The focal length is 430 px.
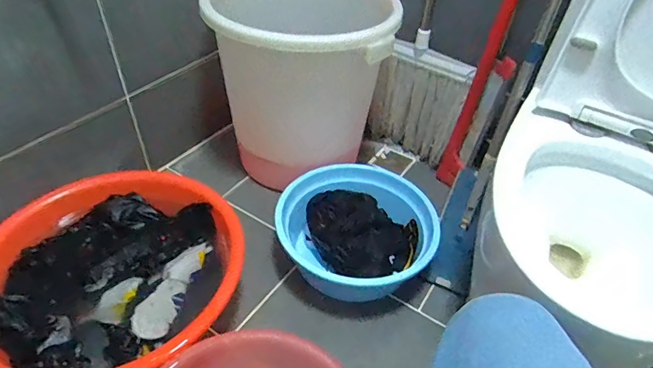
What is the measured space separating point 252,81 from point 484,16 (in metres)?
0.64

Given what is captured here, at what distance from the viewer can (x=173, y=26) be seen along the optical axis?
1.10m

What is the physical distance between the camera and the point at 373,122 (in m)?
1.51

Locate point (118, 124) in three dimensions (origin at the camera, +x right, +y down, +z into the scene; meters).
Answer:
(-0.546, -0.157, 1.138)

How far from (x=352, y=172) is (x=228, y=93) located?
16.37 inches

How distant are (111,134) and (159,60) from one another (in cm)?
23.1

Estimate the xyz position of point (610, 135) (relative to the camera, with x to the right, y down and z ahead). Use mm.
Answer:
(549, -94, 839)

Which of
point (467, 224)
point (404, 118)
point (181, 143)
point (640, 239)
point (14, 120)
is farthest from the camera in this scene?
point (404, 118)

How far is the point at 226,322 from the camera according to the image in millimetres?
978

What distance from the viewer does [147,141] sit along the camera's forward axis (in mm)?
1213

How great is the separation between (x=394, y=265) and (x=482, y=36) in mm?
661

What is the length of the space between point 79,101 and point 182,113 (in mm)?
261

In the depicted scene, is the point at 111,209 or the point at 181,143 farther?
the point at 181,143

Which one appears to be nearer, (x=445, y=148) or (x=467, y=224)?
(x=467, y=224)

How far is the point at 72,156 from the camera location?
1064mm

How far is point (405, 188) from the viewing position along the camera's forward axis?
3.666 ft

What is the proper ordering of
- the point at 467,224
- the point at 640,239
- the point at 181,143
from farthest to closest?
the point at 181,143, the point at 467,224, the point at 640,239

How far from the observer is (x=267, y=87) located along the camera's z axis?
3.865 ft

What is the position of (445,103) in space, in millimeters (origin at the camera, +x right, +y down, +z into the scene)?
(355, -238, 1289)

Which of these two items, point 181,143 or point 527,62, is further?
point 181,143

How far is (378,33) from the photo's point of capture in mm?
973

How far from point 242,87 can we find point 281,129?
16.0 centimetres

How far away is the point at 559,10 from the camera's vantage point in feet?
2.96
